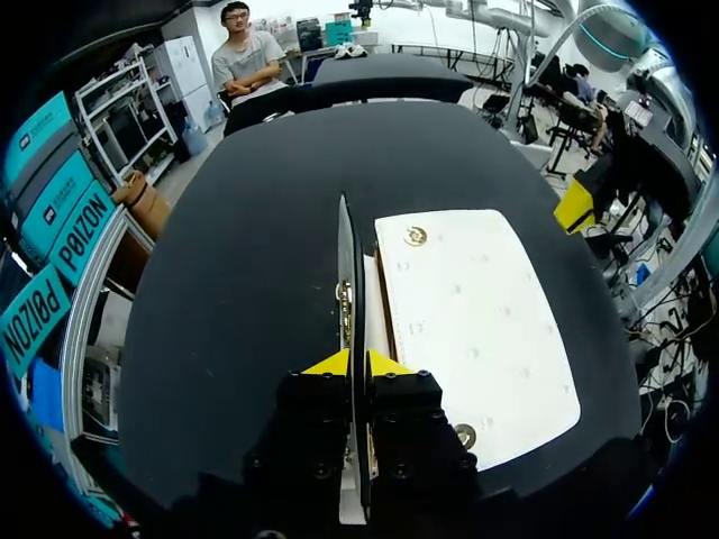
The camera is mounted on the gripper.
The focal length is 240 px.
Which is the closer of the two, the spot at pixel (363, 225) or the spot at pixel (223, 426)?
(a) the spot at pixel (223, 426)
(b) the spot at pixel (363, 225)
(a)

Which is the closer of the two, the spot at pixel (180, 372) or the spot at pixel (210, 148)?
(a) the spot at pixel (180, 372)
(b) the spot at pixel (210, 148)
(a)

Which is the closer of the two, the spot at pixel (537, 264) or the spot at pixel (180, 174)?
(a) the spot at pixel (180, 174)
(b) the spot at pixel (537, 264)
(b)

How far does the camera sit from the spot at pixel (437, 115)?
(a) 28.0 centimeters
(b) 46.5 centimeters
(b)

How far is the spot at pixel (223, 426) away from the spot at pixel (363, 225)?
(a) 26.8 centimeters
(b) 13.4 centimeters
(a)

